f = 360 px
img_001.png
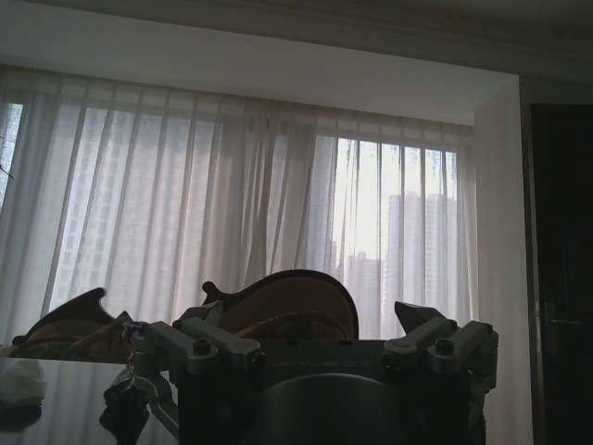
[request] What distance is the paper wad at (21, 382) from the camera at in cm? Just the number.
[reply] 43
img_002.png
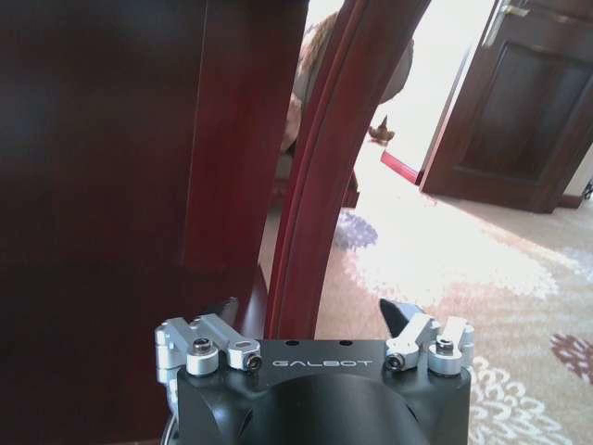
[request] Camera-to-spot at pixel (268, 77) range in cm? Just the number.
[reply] 70
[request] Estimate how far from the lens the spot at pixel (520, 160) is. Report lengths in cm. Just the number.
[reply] 199
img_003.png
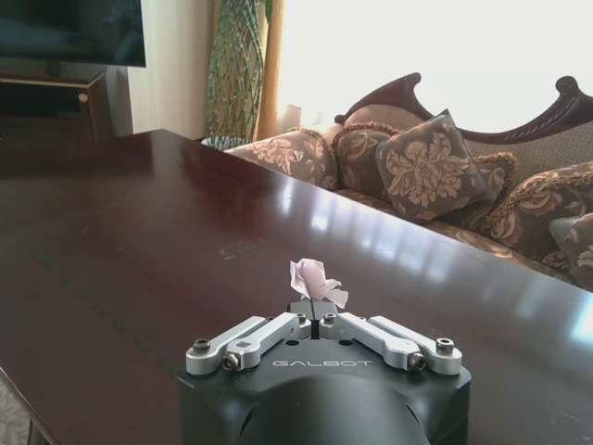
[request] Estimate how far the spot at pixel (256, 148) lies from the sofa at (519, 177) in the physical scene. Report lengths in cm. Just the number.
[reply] 99
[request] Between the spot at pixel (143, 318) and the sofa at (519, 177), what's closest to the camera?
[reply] spot at pixel (143, 318)
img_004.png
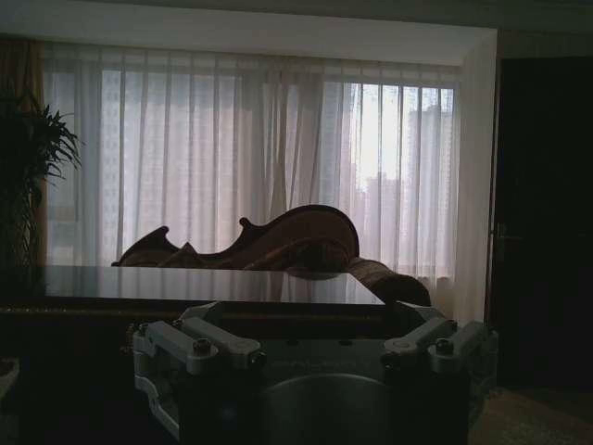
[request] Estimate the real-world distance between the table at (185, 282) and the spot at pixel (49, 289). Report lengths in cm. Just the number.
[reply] 34
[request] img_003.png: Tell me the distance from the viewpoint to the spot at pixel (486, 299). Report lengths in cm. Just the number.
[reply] 39
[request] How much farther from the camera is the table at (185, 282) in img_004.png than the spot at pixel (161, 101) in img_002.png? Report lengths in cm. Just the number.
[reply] 41
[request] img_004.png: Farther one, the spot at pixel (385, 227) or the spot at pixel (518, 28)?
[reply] spot at pixel (385, 227)
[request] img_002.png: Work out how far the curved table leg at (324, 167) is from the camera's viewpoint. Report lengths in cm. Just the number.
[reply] 42
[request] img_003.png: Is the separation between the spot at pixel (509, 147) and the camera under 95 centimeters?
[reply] No.
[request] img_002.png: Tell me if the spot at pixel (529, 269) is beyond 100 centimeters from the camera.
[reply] Yes.
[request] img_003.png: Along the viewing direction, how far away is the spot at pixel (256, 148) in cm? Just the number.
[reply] 136
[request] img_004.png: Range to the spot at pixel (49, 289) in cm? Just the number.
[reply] 90
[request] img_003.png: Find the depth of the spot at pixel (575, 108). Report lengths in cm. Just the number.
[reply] 134
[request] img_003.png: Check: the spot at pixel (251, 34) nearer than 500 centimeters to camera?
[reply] Yes.
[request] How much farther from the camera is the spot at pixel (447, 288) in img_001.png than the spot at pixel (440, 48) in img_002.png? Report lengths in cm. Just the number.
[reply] 76
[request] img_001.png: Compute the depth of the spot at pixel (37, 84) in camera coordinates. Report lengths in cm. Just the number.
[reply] 262
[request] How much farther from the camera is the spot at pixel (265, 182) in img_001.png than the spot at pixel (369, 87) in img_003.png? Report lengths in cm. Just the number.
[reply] 37
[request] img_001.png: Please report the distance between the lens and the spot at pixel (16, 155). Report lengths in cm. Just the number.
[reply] 252
